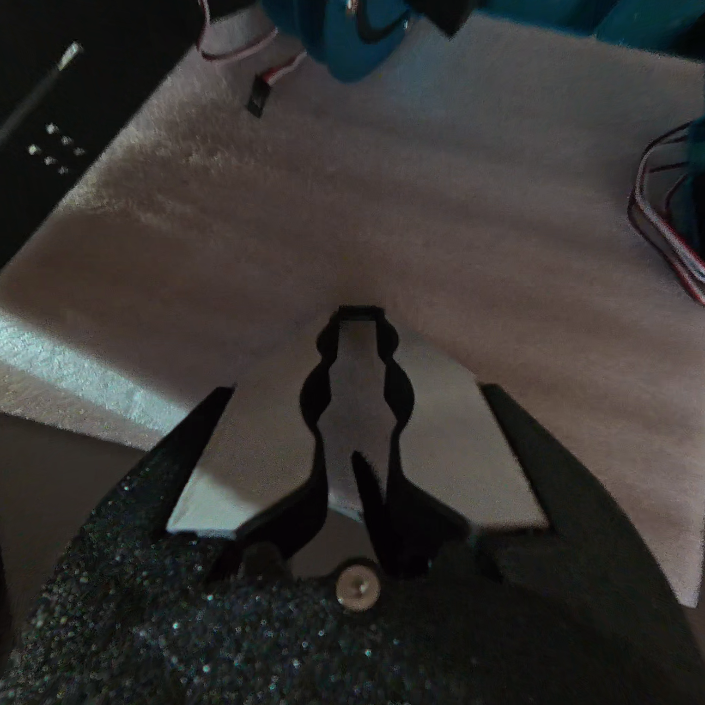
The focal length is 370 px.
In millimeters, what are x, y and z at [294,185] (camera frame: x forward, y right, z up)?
(164, -25, 74)

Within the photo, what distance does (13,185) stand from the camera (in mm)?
139

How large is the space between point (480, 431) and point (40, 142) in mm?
179

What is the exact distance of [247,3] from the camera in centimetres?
17.7

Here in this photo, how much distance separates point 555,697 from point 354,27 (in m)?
0.171

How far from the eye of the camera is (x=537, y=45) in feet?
0.571

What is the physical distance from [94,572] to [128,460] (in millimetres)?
103

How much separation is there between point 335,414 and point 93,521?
91 mm

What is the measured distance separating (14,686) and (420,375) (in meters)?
0.085

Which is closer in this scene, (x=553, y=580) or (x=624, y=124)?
(x=553, y=580)

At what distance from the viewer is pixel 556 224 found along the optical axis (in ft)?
0.524

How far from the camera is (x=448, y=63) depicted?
0.173 m

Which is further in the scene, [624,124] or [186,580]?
[624,124]

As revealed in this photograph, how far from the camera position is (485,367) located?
0.494ft

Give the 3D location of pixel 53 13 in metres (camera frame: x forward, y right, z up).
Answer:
(0.115, -0.090, 0.103)

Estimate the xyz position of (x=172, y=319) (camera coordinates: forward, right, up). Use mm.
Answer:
(156, -74, 14)

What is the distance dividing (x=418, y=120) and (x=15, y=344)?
19.7 centimetres

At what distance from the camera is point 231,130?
0.169 meters

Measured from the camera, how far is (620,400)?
14.8cm

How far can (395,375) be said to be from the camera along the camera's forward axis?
0.105 metres
